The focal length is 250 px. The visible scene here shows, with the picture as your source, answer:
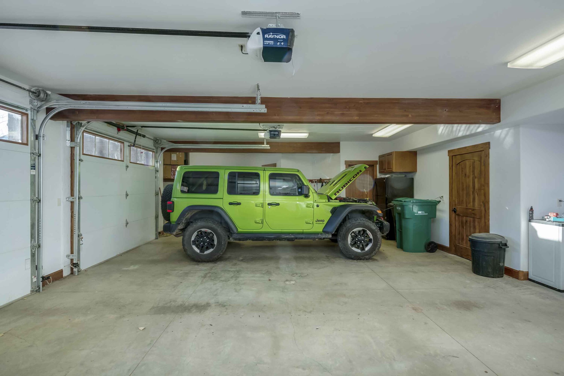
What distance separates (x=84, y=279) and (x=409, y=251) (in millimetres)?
6278

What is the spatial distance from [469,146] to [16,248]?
760 cm

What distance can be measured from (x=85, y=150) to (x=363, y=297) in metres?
5.23

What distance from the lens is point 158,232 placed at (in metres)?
7.27

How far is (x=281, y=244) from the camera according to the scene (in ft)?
21.8

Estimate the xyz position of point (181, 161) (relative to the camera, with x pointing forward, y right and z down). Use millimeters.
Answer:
(8680, -3463, -903)

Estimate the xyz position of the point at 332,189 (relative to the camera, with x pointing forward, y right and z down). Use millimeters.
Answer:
(5457, 1099, 33)

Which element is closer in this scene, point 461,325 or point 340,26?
point 340,26

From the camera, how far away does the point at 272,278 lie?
405 cm

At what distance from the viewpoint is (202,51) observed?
105 inches

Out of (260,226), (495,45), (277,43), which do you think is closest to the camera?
(277,43)

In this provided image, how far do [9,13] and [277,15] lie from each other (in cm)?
219

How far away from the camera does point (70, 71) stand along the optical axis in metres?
3.07

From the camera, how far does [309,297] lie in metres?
3.33

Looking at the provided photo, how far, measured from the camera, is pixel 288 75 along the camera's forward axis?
10.5 ft

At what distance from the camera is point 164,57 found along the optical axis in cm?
277

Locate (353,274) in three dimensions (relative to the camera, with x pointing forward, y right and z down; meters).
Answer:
(4.21, 1.20, 1.45)

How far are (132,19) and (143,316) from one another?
3.00 meters

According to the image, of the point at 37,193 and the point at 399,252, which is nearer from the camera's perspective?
the point at 37,193

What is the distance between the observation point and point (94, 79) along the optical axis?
10.9 feet

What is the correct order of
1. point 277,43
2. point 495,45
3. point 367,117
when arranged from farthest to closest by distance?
1. point 367,117
2. point 495,45
3. point 277,43

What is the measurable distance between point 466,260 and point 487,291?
176 centimetres

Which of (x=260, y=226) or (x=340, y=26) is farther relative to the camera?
(x=260, y=226)
